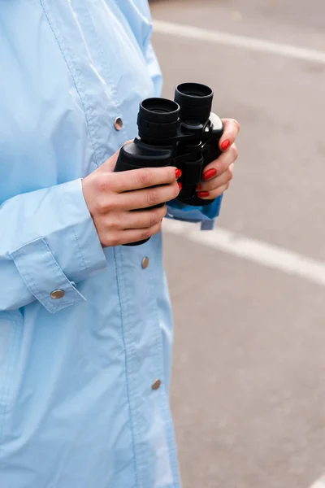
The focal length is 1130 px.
What is the depth value of the binoculars at [176, 138]?
120.4 centimetres.
Distance of the binoculars at [176, 138] relative to pixel [20, 91]?
17.5 centimetres.
How far off is the binocular lens barrel at [158, 119] from whoever took this picture?
115.2 centimetres.
Please report the distance between the lens and pixel [20, 91].
114.2 centimetres.
